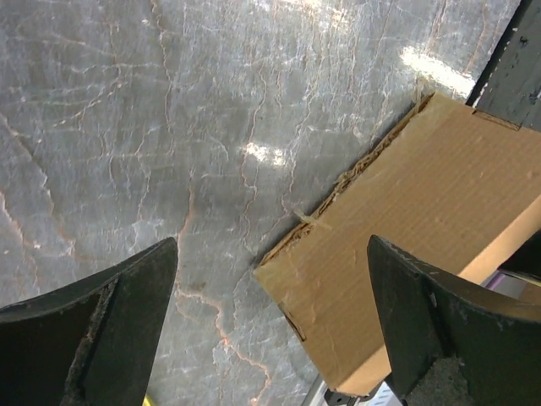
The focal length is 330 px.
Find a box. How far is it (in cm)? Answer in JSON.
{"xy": [448, 188], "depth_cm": 19.6}
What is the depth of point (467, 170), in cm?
19.4
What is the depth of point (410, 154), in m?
0.222
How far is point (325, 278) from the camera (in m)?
0.211
